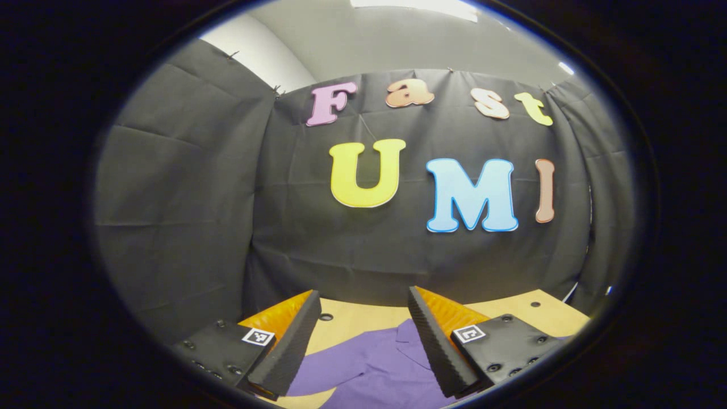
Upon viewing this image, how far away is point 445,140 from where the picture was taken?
695 mm

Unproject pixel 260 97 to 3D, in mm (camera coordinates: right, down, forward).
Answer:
(-834, -1019, 1033)

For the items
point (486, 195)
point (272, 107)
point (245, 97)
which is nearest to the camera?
point (486, 195)

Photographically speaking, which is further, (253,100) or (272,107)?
(272,107)

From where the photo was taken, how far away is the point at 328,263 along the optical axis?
31.07 inches

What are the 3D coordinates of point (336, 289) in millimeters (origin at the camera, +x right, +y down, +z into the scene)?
(-124, 434, 762)

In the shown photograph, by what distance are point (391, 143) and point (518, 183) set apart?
0.624 metres

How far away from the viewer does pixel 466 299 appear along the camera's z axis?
59.7 centimetres

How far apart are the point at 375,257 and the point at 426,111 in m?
0.814

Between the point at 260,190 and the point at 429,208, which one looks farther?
the point at 260,190

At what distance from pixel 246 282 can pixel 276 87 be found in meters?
1.850

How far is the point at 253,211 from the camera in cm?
101.4

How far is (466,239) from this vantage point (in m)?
0.625

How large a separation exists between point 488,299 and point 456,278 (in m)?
0.228

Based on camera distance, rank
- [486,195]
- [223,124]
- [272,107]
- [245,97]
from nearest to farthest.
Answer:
1. [486,195]
2. [223,124]
3. [245,97]
4. [272,107]

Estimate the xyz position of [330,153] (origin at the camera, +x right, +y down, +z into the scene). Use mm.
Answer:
(-166, -320, 882)

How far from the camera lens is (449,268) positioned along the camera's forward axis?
63.3cm

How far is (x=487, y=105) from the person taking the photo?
24.71 inches

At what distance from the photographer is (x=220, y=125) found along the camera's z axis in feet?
2.425

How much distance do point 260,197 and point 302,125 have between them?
22.67 inches

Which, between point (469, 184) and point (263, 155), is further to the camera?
point (263, 155)

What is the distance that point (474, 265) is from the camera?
0.604m

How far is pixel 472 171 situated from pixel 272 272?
1168 millimetres
